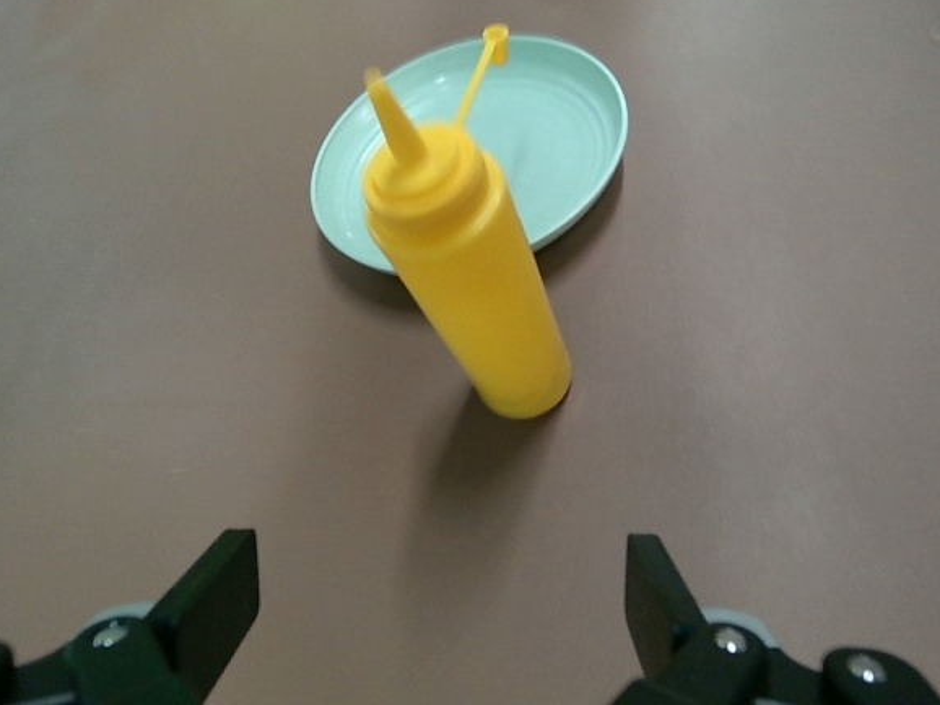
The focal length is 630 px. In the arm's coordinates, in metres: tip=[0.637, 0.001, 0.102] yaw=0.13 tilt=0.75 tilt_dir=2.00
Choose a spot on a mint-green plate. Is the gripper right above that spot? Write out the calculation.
Mint-green plate: pixel (535, 137)
Going straight down, the gripper lands at: (530, 609)
Offset right in the picture ≈ 0.018 m
Offset up in the picture ≈ 0.266 m
Picture right, in the arm's axes = (cos(yaw), sin(yaw)) = (cos(0.13), sin(0.13)) = (0.992, 0.130)
Picture up, in the arm's axes = (-sin(yaw), cos(yaw)) = (-0.130, 0.992)
Move = offset right · picture right + offset up · picture up = 0.018 · (0.992, 0.130) + 0.266 · (-0.130, 0.992) = (-0.017, 0.266) m
Target = tip + move = (0.637, 0.001) + (-0.017, 0.266) = (0.620, 0.267) m
Distance to move = √((-0.017)² + 0.266²) = 0.267 m
Lined up (within 0.02 m)? 0.267 ≥ 0.02, so no
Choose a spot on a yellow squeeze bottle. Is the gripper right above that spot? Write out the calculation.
Yellow squeeze bottle: pixel (470, 291)
Going straight down, the gripper lands at: (530, 609)
Offset right in the picture ≈ 0.007 m, after correcting for the viewing angle (in raw pixels, the point is left of the landing spot)
Offset up in the picture ≈ 0.079 m
Picture right, in the arm's axes = (cos(yaw), sin(yaw)) = (cos(0.13), sin(0.13)) = (0.992, 0.130)
Picture up, in the arm's axes = (-sin(yaw), cos(yaw)) = (-0.130, 0.992)
Move = offset right · picture right + offset up · picture up = 0.007 · (0.992, 0.130) + 0.079 · (-0.130, 0.992) = (-0.003, 0.079) m
Target = tip + move = (0.637, 0.001) + (-0.003, 0.079) = (0.634, 0.080) m
Distance to move = √((-0.003)² + 0.079²) = 0.079 m
Lined up (within 0.02 m)? 0.079 ≥ 0.02, so no
